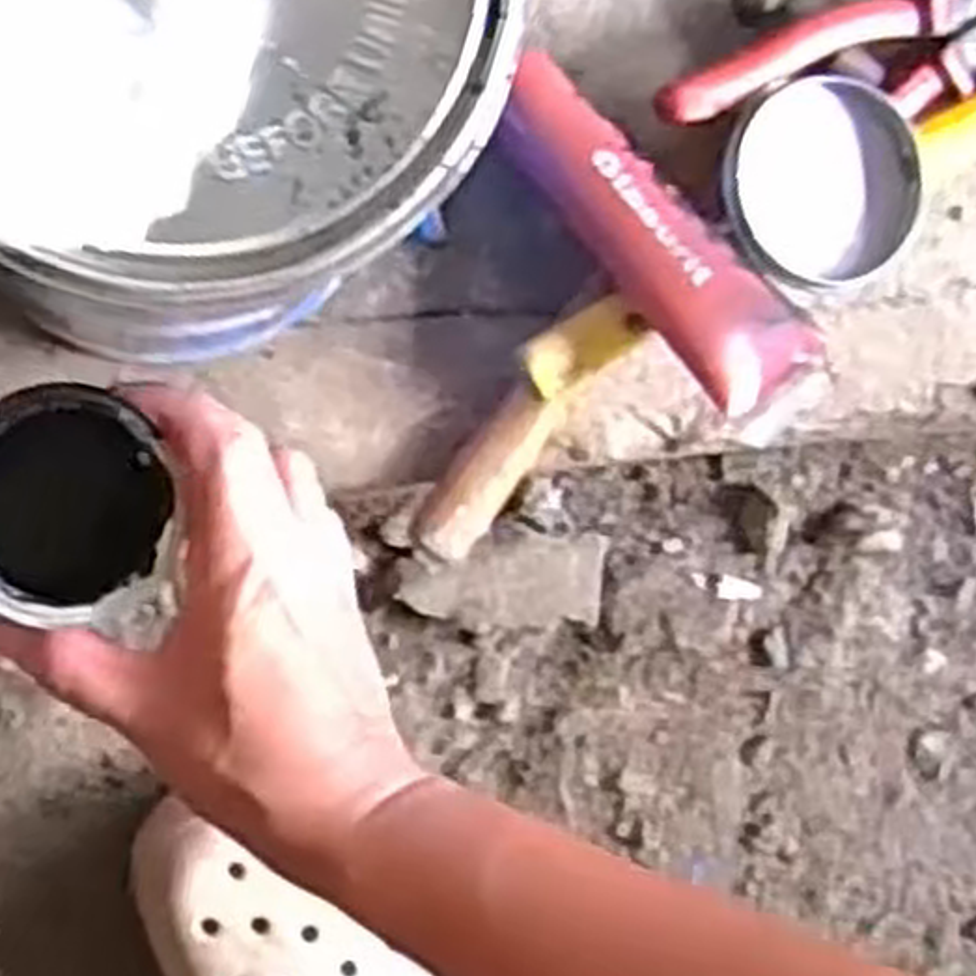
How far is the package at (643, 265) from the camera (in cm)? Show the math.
Edge pixels: (508, 105), (800, 402)
Actual size ≈ 15.1 cm
Size in pixels = √((800 - 508)² + (402 - 105)²) = 417 px
Focal length ≈ 1480 px
Depth = focal length × actual size / size in pixels = 1480 × 15.1 / 417 = 53.6 cm
